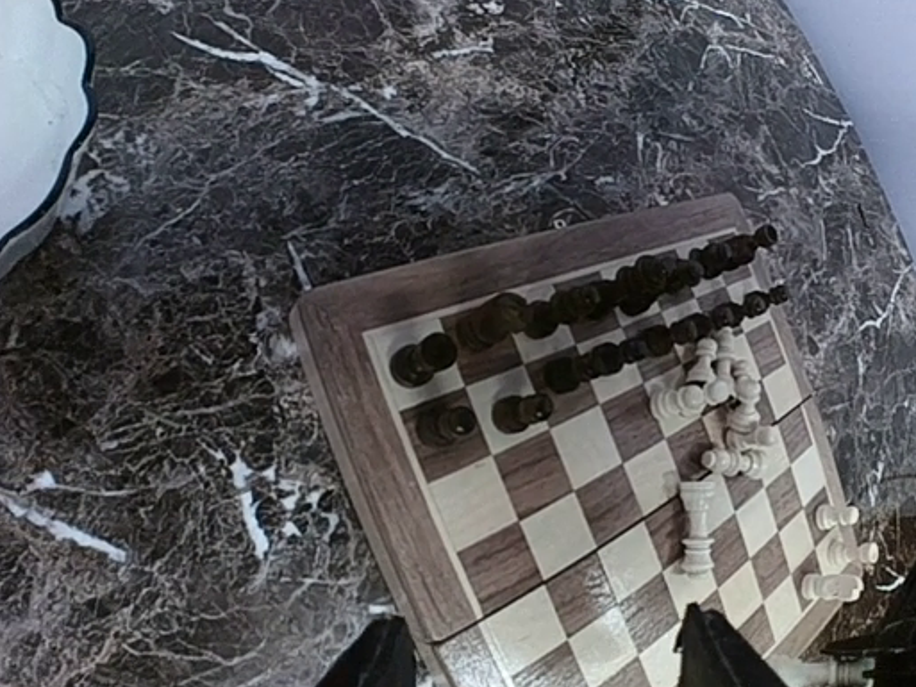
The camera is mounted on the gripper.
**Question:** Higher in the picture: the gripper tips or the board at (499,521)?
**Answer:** The board at (499,521) is higher in the picture.

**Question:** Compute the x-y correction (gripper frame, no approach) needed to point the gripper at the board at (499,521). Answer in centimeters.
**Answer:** The in-plane displacement from the gripper axis to the board at (499,521) amounts to 1.7 centimeters to the left and 8.3 centimeters down.

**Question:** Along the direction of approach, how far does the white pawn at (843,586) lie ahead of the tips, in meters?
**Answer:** About 0.155 meters.

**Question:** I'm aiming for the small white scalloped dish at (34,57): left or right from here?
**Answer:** Looks like left.

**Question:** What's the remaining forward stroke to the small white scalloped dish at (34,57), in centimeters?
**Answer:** Close to 14.5 centimeters.

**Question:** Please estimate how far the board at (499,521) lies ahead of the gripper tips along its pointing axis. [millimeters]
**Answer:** 121 millimeters ahead.

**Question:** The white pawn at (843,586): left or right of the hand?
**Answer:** Right, that's it.

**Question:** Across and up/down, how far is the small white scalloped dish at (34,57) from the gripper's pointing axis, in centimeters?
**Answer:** The alignment correction needed for the small white scalloped dish at (34,57) in the tool frame is 21.0 centimeters to the left and 11.4 centimeters up.

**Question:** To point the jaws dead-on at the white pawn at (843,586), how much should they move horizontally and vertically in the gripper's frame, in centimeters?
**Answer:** The sideways and vertical offset from the gripper's axis to the white pawn at (843,586) is 18.0 centimeters to the right and 18.0 centimeters down.

